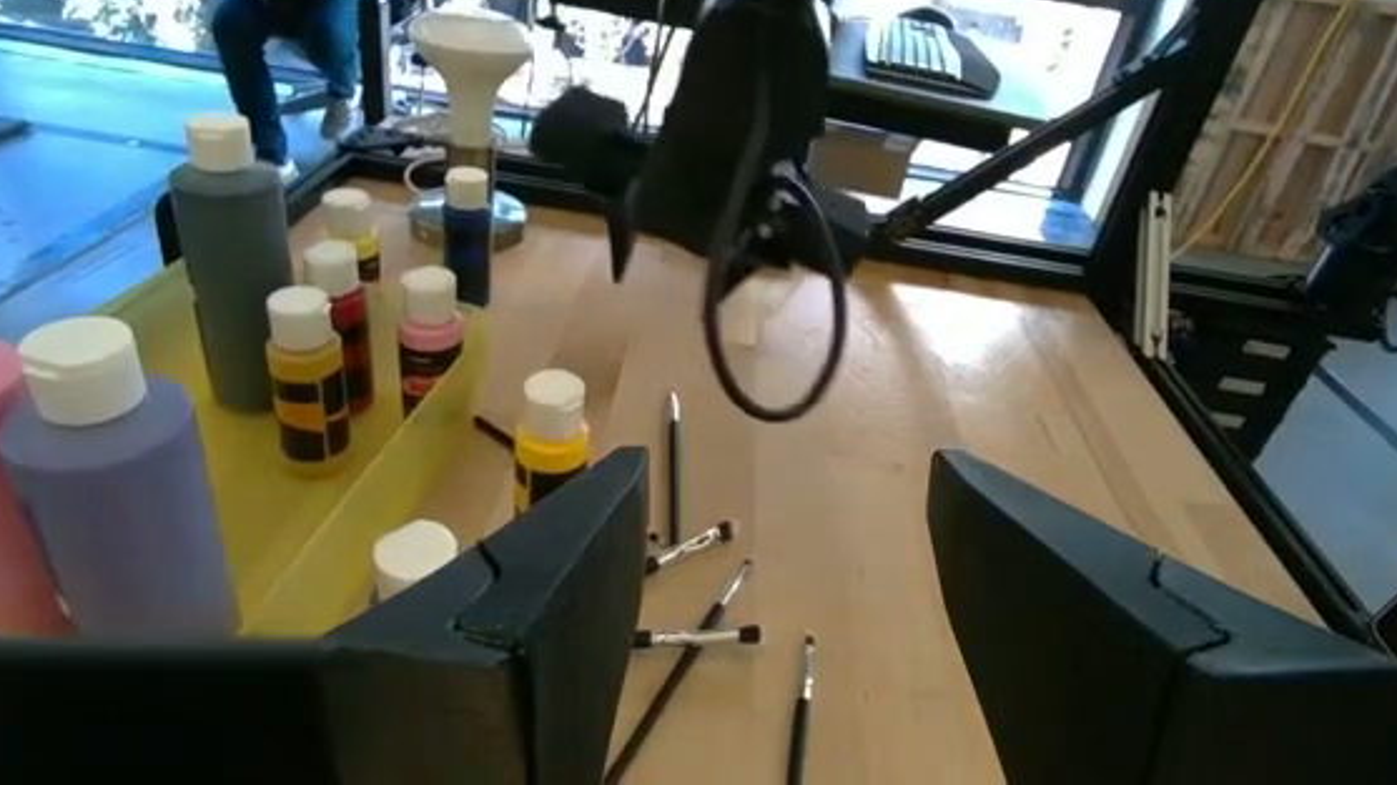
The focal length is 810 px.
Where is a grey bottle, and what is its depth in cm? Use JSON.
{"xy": [229, 196], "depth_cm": 39.7}
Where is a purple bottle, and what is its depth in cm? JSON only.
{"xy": [99, 445], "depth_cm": 23.8}
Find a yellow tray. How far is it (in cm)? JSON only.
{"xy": [294, 507], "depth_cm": 40.7}
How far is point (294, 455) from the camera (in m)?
0.419
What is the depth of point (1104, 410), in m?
0.615
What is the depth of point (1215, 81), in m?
0.674
